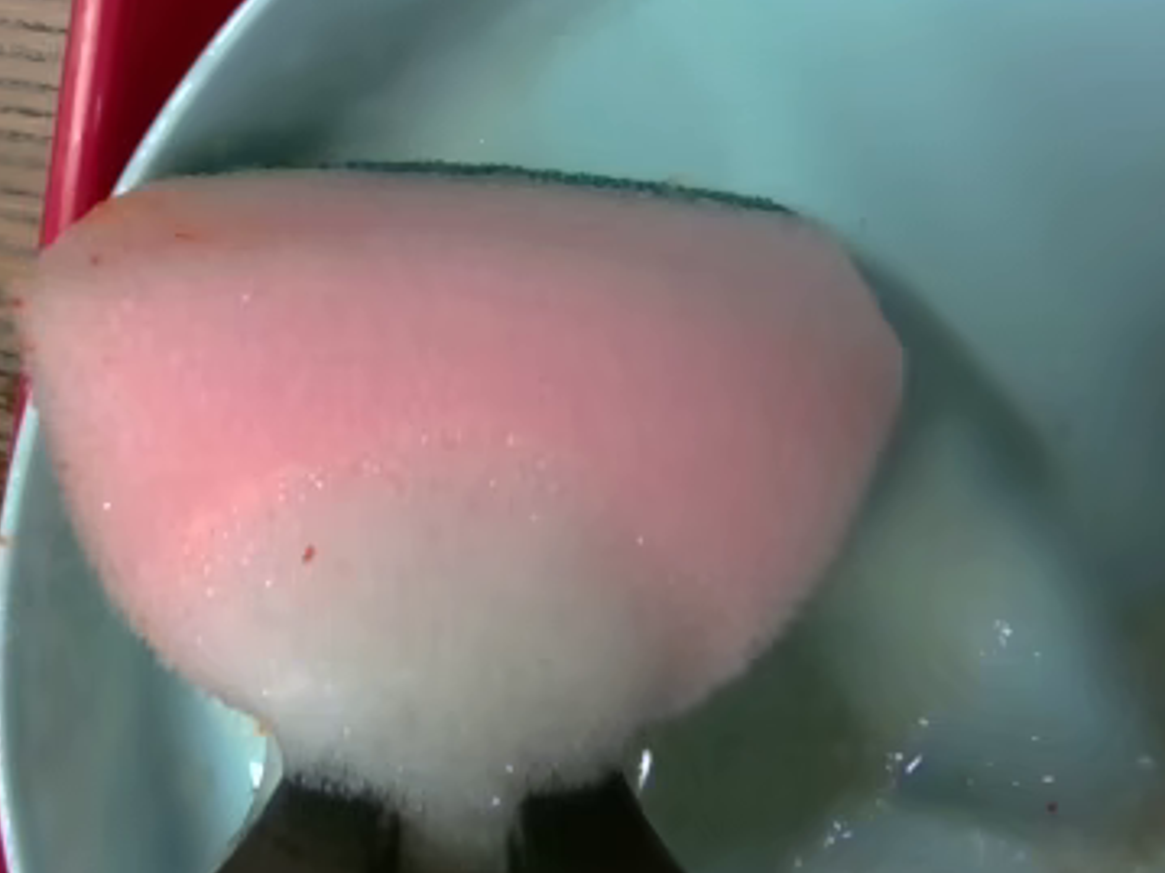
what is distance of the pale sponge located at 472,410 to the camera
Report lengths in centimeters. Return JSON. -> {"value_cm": 7.4}
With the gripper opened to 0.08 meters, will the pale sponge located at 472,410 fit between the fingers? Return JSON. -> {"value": true}
